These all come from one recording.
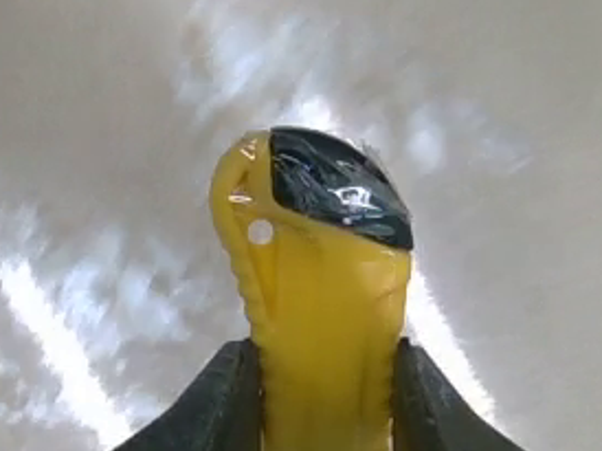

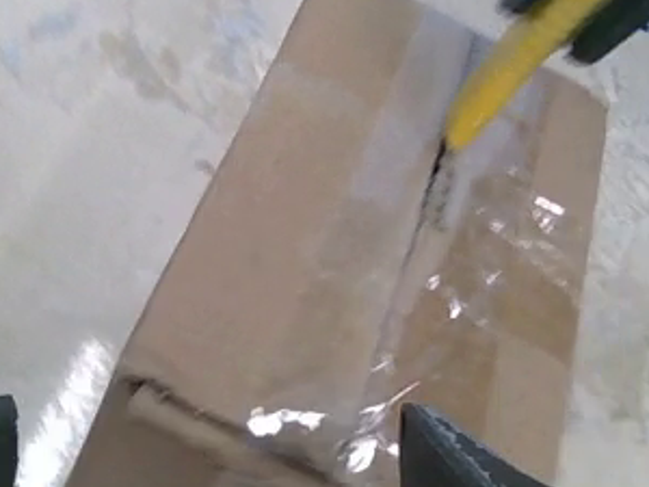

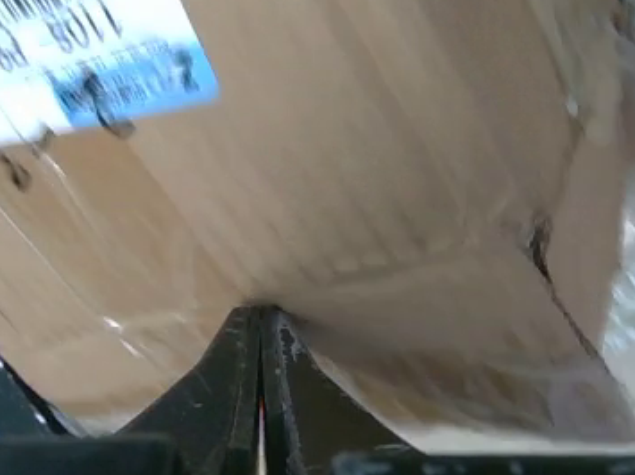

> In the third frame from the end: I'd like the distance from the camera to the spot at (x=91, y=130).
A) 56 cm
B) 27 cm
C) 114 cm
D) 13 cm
B
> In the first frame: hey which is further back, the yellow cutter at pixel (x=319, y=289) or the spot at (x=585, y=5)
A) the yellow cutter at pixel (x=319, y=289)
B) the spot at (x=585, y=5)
B
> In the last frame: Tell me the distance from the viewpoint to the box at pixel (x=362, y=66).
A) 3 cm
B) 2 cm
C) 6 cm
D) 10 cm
D
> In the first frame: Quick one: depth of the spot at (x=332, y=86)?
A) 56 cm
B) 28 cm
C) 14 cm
B
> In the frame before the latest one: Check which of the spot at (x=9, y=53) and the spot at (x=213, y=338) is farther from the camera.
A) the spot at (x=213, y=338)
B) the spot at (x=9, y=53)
B
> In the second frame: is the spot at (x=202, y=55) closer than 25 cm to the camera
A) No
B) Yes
A
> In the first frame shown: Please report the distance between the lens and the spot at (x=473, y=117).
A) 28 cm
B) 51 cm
A
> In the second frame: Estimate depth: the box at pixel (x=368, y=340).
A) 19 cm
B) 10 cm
A
